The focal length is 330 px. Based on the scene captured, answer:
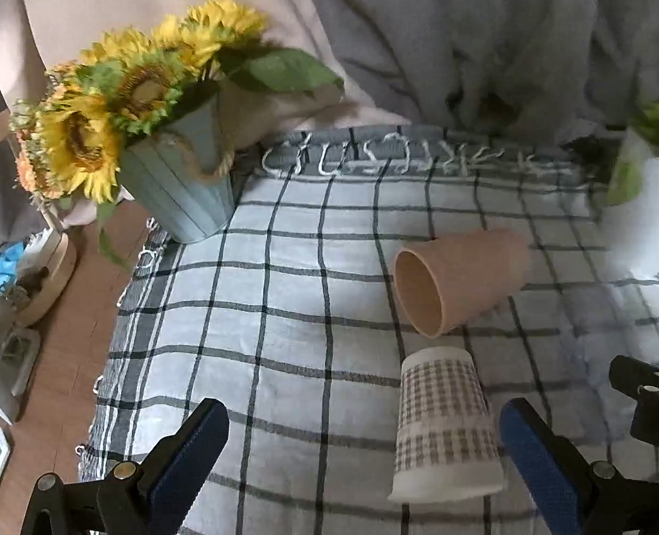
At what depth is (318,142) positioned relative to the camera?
42.4cm

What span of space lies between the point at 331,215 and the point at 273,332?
6.22 inches

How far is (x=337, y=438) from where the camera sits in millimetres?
217

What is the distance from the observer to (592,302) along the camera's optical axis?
253 millimetres

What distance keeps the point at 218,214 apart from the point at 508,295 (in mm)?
328

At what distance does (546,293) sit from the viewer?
0.270m

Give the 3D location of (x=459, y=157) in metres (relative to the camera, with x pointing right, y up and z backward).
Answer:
(0.167, 0.150, -0.394)

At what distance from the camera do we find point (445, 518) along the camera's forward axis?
0.542 ft

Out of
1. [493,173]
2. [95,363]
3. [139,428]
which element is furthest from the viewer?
[493,173]

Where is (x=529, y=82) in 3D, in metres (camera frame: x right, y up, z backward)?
(0.219, 0.225, -0.285)

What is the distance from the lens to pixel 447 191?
38.2 cm

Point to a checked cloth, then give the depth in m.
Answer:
[282,352], 0.271 m

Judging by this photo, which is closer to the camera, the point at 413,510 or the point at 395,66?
the point at 413,510

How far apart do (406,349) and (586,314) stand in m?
0.188

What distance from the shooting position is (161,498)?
5.9cm

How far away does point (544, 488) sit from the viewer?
58 millimetres

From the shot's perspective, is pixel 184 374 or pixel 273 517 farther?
pixel 184 374

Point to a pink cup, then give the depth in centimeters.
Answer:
[453, 280], 22.0 centimeters

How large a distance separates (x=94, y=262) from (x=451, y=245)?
1.612 feet
